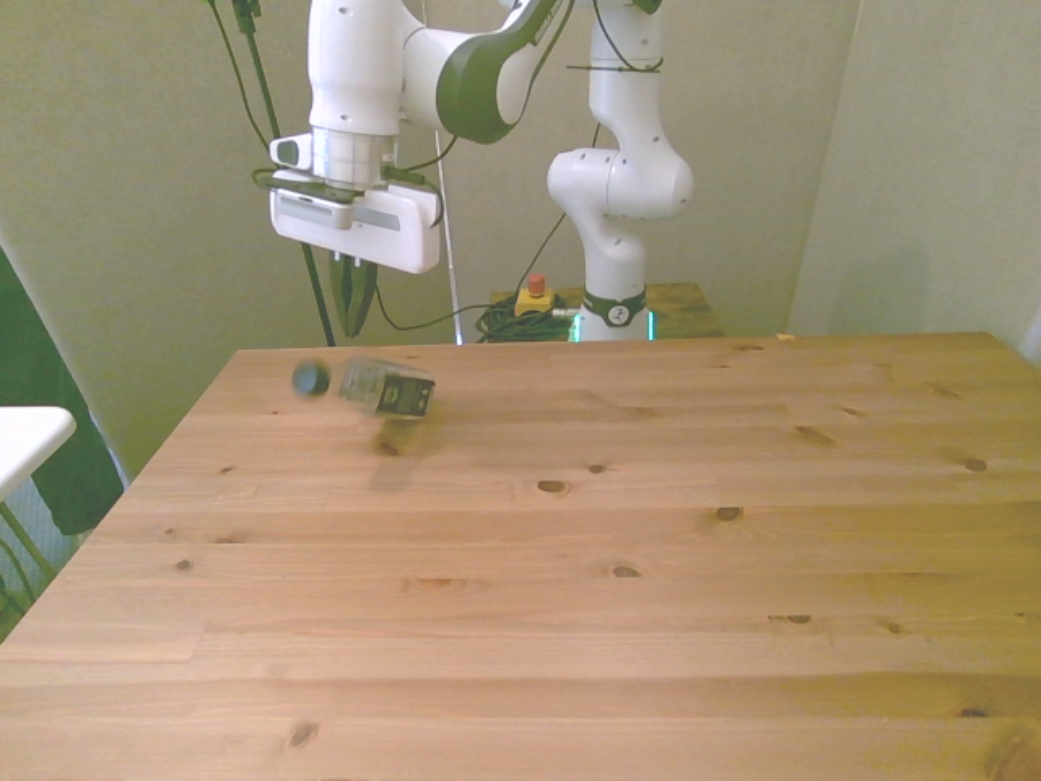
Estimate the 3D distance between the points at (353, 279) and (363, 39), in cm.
23.3
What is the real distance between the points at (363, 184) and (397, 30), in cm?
14.1
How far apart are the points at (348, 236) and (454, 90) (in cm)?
18.1
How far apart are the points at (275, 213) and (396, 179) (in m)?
0.158
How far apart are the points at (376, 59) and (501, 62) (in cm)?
11.4
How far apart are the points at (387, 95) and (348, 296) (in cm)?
21.5
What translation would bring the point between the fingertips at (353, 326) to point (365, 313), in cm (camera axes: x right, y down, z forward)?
1.5, -1.4, -0.8
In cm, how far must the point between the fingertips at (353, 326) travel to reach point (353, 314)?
2.4
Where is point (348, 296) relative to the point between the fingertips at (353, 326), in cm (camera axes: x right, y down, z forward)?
0.2, -3.0, -2.8
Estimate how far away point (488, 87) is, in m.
0.588
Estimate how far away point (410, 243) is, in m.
0.627
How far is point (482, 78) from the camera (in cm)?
58.4
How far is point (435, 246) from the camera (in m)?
0.637
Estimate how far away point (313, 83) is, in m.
0.583
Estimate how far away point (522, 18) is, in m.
0.621
